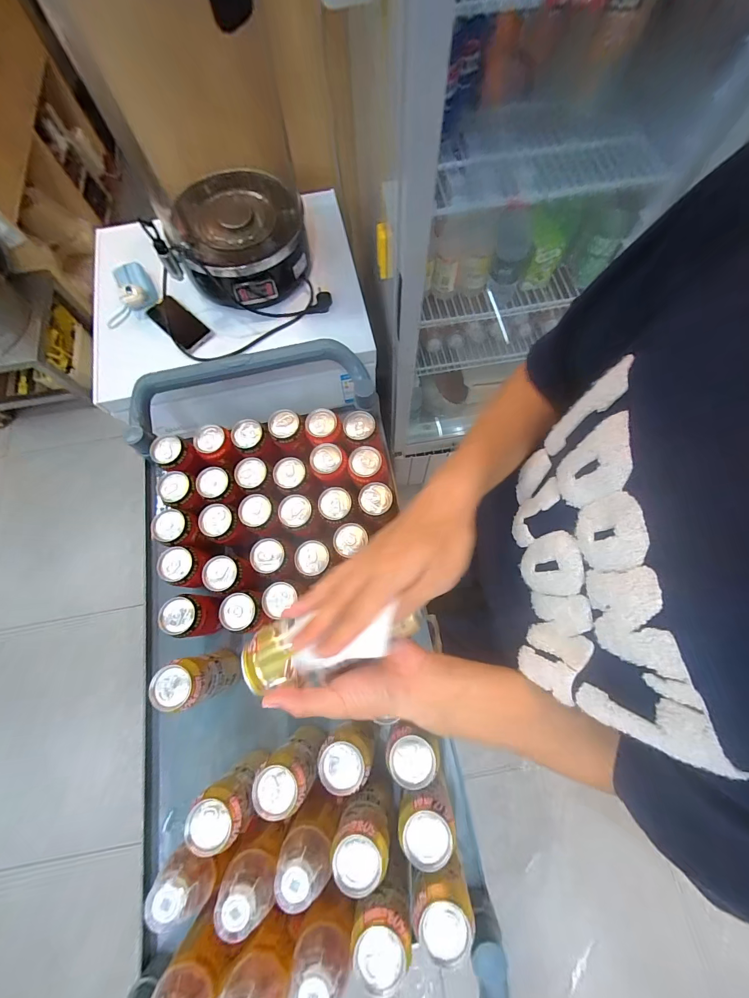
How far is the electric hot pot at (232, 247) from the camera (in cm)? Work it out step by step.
Edges: (242, 169), (242, 308)
Real size ≈ 29.7 cm
Apparent size = 308 - 169 = 139 px
Focal length ≈ 360 px
Distance from the camera = focal length · real size / apparent size = 360 · 29.7 / 139 = 76.9 cm
